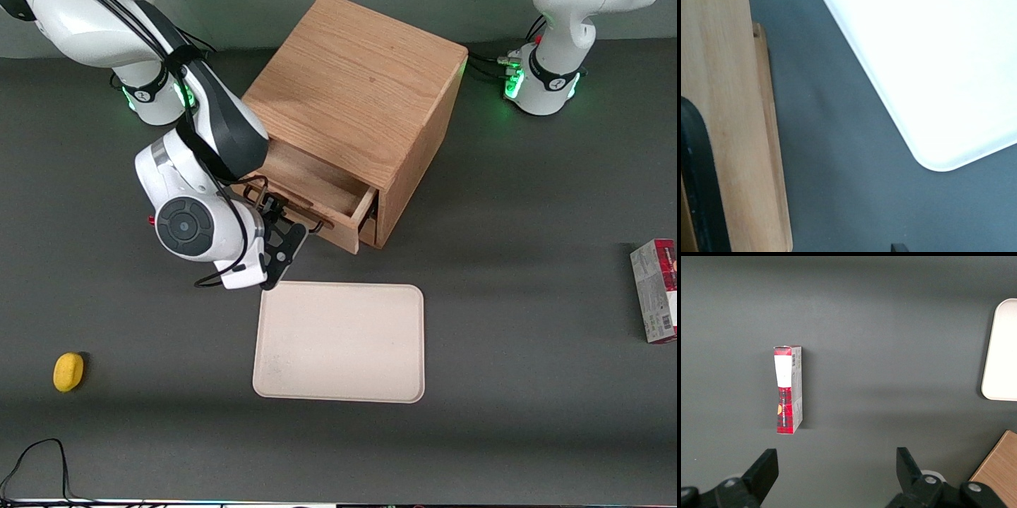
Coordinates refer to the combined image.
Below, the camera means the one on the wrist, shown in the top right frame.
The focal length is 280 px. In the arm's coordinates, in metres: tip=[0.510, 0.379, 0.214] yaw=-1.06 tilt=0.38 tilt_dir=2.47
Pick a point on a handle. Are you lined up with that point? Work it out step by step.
Handle: at (696, 161)
Where the gripper would land: (878, 147)
Gap right in the image ≈ -0.024 m
Gap up in the image ≈ 0.062 m (measured parallel to the ground, though from here the point appears below the landing spot)
Image right, in the arm's axes = (cos(yaw), sin(yaw)) = (cos(-1.06), sin(-1.06)) = (0.489, -0.872)
Image up, in the arm's axes = (-sin(yaw), cos(yaw)) = (0.872, 0.489)
Move = gap right × image right + gap up × image up = -0.024 × (0.489, -0.872) + 0.062 × (0.872, 0.489) = (0.042, 0.051) m
New position = tip + move = (0.510, 0.379) + (0.042, 0.051) = (0.552, 0.430) m
Length of the move = √(0.042² + 0.051²) = 0.066 m
Lined up (within 0.02 m)? 0.066 ≥ 0.02, so no
